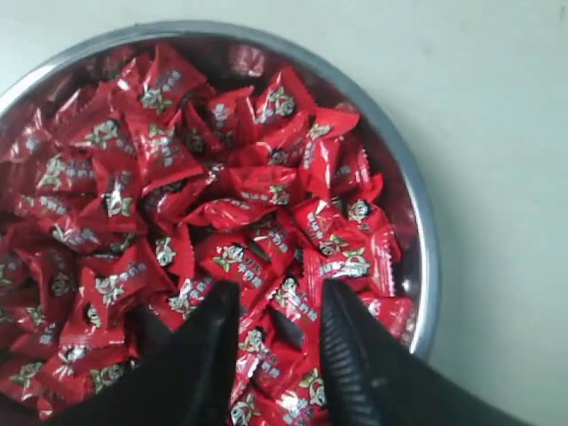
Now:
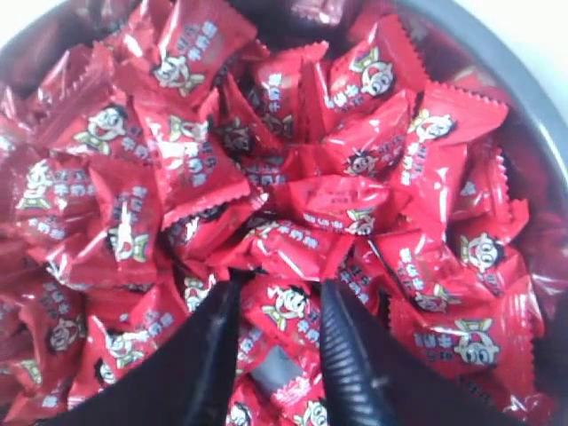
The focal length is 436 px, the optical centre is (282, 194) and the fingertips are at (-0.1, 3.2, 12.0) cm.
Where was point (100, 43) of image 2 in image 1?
[103, 83]
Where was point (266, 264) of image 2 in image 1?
[215, 221]
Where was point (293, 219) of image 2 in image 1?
[234, 196]
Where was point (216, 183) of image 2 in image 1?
[180, 165]
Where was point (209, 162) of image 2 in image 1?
[175, 150]
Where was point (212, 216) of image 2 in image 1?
[176, 190]
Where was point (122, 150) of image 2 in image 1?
[116, 147]
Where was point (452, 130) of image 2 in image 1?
[330, 131]
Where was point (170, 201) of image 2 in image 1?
[148, 178]
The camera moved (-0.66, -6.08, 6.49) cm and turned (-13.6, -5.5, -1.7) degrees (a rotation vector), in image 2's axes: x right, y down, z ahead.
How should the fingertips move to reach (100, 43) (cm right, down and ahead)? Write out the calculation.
In image 1: (103, 83)
Lens distortion: small
Corrected for the turn = (103, 83) rotated by (13.6, 5.5, 1.7) degrees = (141, -36)
Shift in y = -36 - 43 = -79 px
Pixels from centre = -36 - 194 = -230 px
Depth = (focal length · move down - pixels from centre · move ahead) / shift = (436 · (-6.08) - (-230) · 6.49) / (-79) = (-2650.88 - (-1492.7)) / (-79) = -1158.18 / (-79) = 14.7 cm
Right of the camera ≈ -6.0 cm
Down from the camera ≈ -5.0 cm
Offset = (right, down, depth) - fingertips = (-6.0, -5.0, 14.7) - (-0.1, 3.2, 12.0) = (-5.9, -8.2, 2.7) cm
Between the fingers? no
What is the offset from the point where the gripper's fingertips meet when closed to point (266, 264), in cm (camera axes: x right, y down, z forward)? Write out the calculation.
In image 1: (215, 221)
Lens distortion: small
Corrected for the turn = (215, 221) rotated by (13.6, 5.5, 1.7) degrees = (258, 115)
Shift in y = 115 - 264 = -149 px
Pixels from centre = 115 - 194 = -79 px
Depth = (focal length · move down - pixels from centre · move ahead) / shift = (436 · (-6.08) - (-79) · 6.49) / (-149) = (-2650.88 - (-512.71)) / (-149) = -2138.17 / (-149) = 14.4 cm
Right of the camera = (x - centre x) · depth / focal length = (266 - 282) · 14.4 / 436 = -0.5 cm
Down from the camera = (y - centre y) · depth / focal length = (264 - 194) · 14.4 / 436 = 2.3 cm
Offset = (right, down, depth) - fingertips = (-0.5, 2.3, 14.4) - (-0.1, 3.2, 12.0) = (-0.4, -0.9, 2.4) cm
Between the fingers? no
